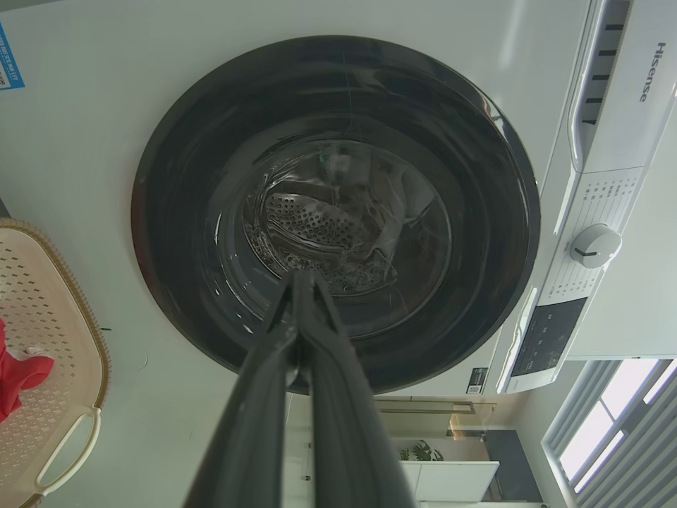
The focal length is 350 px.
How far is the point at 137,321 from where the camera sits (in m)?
0.505

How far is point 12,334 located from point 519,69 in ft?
2.231

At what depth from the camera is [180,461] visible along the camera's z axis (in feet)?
3.230

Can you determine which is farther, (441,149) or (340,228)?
(340,228)

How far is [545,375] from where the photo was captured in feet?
2.055

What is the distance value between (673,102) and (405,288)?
34.9cm

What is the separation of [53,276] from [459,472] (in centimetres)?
370.1

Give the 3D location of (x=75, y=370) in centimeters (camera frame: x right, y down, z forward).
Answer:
(-37.3, 16.5, 43.2)

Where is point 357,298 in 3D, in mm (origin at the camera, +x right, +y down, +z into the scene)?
(28, 69, 528)

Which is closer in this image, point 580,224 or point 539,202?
point 539,202

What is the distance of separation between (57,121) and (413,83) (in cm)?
38.8

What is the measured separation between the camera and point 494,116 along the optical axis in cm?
33.8

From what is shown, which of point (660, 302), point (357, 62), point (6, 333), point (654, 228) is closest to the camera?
point (357, 62)

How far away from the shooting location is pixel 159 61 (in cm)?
33.3

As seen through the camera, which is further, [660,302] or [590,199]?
[660,302]

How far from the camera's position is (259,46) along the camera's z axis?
13.13 inches

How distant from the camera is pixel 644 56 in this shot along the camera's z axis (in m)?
0.357

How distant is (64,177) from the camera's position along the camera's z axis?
0.384 m

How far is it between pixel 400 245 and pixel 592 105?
0.246 meters

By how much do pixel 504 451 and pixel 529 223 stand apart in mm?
3994

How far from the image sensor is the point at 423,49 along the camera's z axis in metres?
0.345

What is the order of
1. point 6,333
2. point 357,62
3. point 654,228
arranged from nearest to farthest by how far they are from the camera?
point 357,62 → point 6,333 → point 654,228

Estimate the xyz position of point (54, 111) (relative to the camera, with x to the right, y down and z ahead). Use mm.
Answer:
(-317, -161, 347)
